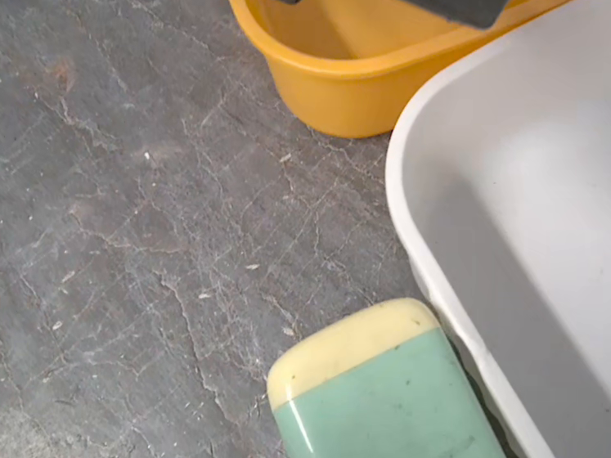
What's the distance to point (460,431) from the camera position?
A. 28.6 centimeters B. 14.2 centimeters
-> B
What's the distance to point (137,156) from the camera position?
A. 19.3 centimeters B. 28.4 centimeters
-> B
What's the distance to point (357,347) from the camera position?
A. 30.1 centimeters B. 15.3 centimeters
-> B
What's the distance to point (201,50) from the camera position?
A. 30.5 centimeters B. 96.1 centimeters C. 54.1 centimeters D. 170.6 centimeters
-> A
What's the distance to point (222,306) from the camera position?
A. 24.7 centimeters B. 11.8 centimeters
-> A
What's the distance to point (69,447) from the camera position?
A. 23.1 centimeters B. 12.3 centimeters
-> A
